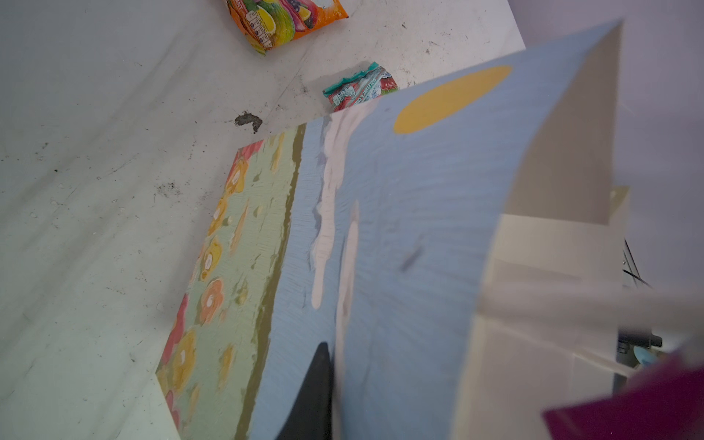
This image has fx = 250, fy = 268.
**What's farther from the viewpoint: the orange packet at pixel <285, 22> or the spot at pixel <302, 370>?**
orange packet at pixel <285, 22>

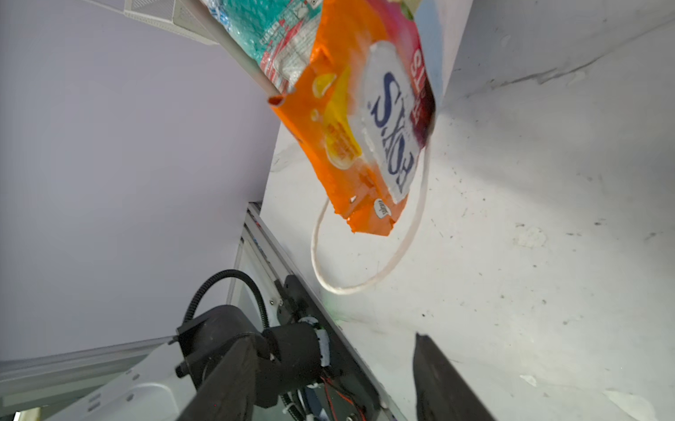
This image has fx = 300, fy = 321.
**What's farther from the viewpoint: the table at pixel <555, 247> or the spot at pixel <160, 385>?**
spot at pixel <160, 385>

